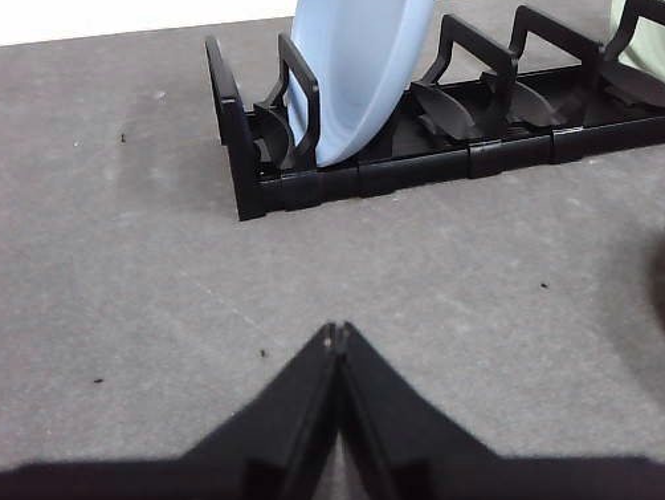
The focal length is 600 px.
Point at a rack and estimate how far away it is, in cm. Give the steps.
Position in the image: (493, 124)
Edge pixels: (469, 24), (495, 173)
Size in pixels = √((495 - 469)² + (173 - 24)²) = 151 px
Physical size ≈ 10.6 cm
Depth = focal length · physical size / size in pixels = 600 · 10.6 / 151 = 42.1 cm
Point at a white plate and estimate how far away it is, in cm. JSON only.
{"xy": [363, 11], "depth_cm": 40.2}
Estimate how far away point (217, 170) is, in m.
0.420
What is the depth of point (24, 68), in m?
0.595
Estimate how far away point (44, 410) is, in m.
0.256
